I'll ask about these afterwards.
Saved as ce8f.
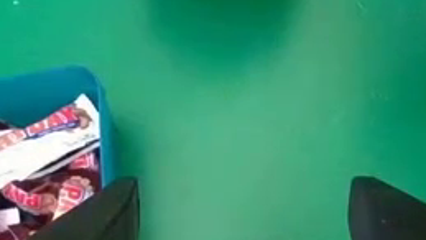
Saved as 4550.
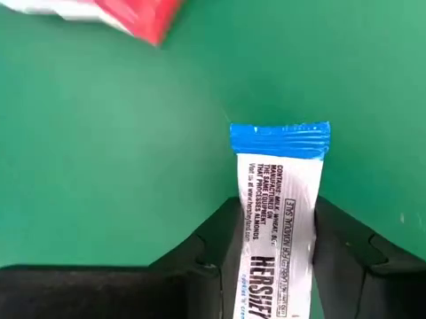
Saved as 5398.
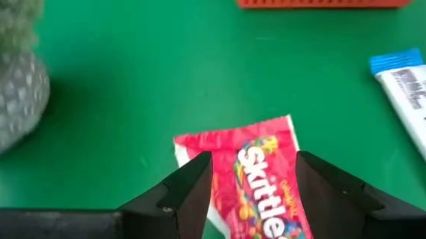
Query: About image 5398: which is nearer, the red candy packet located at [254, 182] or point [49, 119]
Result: the red candy packet located at [254, 182]
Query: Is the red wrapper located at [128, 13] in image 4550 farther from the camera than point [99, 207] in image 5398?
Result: no
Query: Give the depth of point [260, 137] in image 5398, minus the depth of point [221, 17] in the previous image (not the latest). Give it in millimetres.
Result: 27 millimeters
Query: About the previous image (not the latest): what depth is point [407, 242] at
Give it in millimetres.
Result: around 121 millimeters
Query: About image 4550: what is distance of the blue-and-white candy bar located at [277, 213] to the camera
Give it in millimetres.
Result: around 94 millimeters
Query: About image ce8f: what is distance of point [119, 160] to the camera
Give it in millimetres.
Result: around 373 millimeters
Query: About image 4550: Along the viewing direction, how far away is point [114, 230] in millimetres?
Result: around 140 millimeters
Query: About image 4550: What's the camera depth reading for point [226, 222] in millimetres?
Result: around 82 millimeters
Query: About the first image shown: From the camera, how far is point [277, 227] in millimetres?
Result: around 351 millimeters
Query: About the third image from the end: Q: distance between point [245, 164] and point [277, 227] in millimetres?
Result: around 46 millimeters
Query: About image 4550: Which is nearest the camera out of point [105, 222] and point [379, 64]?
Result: point [379, 64]
